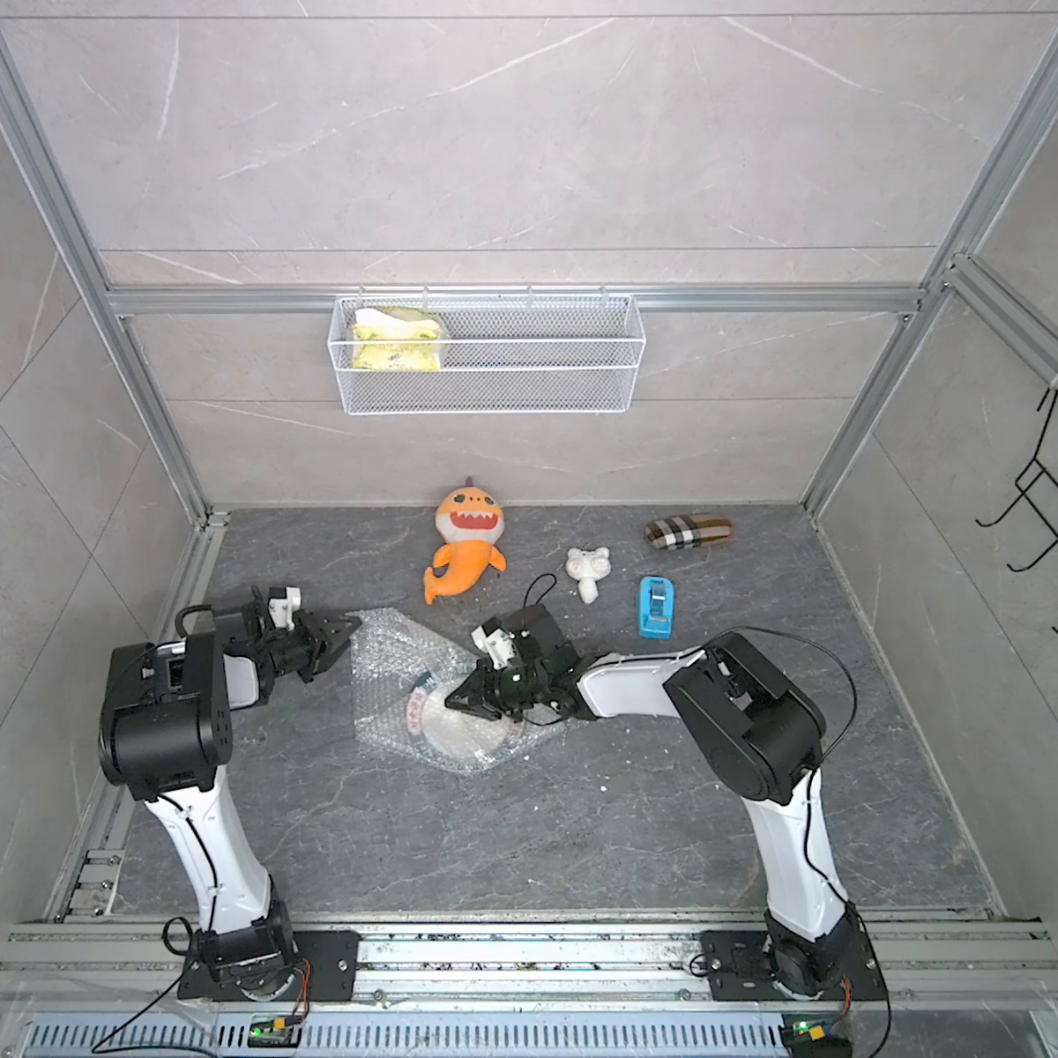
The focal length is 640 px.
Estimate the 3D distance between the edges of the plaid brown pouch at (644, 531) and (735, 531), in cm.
17.0
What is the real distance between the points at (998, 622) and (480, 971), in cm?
80.4
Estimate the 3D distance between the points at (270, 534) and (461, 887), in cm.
69.9
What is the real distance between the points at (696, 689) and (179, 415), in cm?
96.2
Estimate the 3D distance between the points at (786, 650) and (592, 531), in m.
0.383
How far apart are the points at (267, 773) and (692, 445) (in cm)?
88.8
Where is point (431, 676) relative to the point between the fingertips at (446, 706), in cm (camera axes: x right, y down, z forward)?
-2.3, -4.3, 0.8
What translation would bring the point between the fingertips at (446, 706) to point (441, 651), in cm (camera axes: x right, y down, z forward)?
-0.9, -8.0, 1.7
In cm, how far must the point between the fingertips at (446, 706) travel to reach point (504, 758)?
11.7
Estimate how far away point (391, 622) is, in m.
0.985
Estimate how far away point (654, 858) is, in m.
0.832
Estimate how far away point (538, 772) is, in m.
0.902
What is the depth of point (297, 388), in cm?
106.2
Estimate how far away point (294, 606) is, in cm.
96.7
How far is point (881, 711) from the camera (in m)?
0.966
